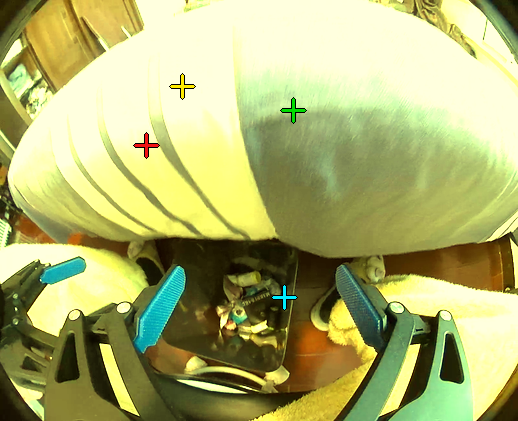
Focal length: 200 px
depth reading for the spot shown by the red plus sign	4 inches
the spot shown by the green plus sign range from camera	3 inches
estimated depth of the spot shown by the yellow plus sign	3 inches
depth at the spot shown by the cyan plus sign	17 inches
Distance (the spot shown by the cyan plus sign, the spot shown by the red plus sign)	17 inches
